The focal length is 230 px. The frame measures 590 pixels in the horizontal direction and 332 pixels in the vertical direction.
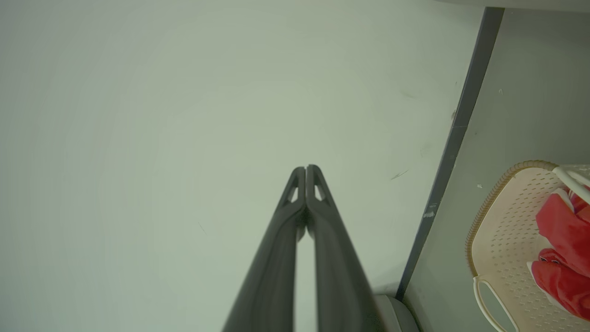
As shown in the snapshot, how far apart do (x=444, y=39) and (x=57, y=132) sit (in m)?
0.914

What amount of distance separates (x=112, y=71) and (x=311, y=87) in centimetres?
42.3

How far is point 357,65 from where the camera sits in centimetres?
50.5

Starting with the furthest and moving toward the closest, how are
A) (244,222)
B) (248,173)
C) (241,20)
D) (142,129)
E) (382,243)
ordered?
1. (382,243)
2. (244,222)
3. (248,173)
4. (142,129)
5. (241,20)

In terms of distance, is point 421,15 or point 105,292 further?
point 105,292

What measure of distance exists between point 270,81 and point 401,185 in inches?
20.67

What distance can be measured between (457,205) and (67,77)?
1.054 metres

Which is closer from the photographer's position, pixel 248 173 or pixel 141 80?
pixel 141 80

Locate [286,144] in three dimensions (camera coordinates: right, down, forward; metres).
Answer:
(-0.026, -0.054, 0.609)

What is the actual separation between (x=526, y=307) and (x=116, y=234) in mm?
1068

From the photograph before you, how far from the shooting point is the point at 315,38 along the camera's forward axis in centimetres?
46.4

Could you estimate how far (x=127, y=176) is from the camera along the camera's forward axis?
60.5 cm

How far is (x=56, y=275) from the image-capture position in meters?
0.807

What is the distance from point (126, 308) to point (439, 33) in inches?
60.16

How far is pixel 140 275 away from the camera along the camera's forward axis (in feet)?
2.880

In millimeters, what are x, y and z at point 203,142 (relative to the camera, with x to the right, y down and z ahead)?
(-237, -56, 582)

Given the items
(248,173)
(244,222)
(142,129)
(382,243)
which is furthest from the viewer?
(382,243)

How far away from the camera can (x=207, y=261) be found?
34.25 inches

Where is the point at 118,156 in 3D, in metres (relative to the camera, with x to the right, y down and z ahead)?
(-0.455, -0.020, 0.569)

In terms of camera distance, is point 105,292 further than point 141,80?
Yes

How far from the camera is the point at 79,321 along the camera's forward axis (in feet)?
3.300

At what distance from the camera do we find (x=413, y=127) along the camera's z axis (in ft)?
2.017

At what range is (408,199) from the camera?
78.0cm
